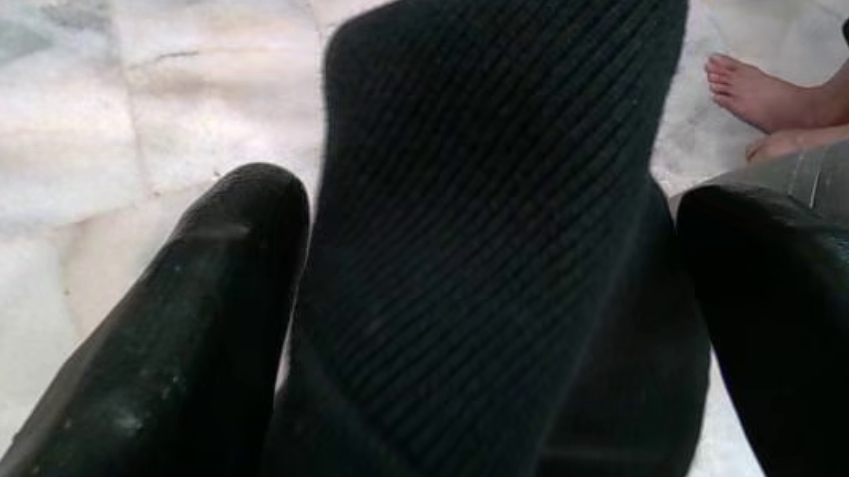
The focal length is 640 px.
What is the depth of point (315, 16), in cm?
95.1
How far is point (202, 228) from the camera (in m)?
0.073
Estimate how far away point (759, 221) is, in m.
0.082
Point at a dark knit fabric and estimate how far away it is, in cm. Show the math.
Location: (495, 99)
Edge pixels: (319, 208), (621, 260)
Size in pixels = √((621 - 319)² + (260 - 208)²) = 306 px
Real size ≈ 3.2 cm
Depth = focal length × real size / size in pixels = 640 × 3.2 / 306 = 6.7 cm
